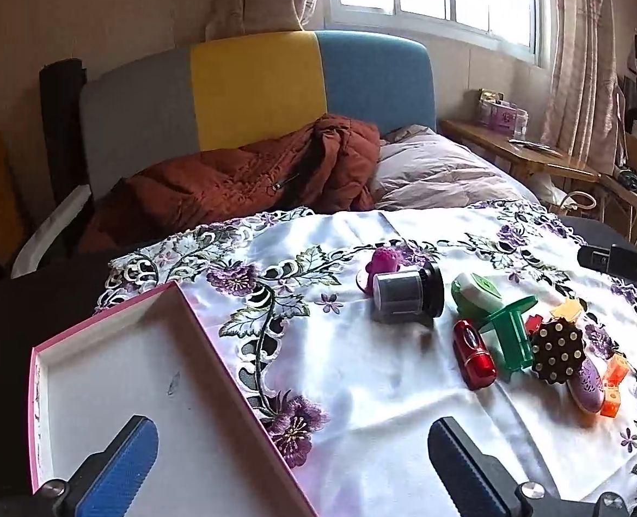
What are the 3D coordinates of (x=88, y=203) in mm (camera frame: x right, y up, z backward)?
(-724, 210, -884)

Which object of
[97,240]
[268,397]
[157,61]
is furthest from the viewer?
[157,61]

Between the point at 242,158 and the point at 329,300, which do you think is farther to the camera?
the point at 242,158

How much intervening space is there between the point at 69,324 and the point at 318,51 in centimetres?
95.4

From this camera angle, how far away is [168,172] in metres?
0.758

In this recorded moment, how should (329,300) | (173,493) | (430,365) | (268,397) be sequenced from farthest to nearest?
1. (329,300)
2. (430,365)
3. (268,397)
4. (173,493)

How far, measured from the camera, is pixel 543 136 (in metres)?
1.338

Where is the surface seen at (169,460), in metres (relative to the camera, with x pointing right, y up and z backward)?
(-0.112, -0.148, -0.198)

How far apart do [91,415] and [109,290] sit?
0.649ft

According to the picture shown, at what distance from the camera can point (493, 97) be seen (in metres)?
1.269

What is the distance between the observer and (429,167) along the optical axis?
720 millimetres

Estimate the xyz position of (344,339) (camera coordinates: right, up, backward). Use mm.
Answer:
(25, -76, -307)

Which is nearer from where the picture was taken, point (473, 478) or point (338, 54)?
point (473, 478)

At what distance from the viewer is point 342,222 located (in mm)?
504

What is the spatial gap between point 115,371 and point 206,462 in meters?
0.141

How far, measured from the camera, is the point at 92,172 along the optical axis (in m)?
0.857

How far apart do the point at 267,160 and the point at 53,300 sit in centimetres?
55.8

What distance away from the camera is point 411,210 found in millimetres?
549

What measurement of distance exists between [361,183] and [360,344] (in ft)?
1.621

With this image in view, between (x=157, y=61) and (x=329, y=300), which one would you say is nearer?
(x=329, y=300)

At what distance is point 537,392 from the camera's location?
25.2cm

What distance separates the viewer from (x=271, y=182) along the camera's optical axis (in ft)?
2.311

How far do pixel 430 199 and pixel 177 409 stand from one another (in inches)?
23.67
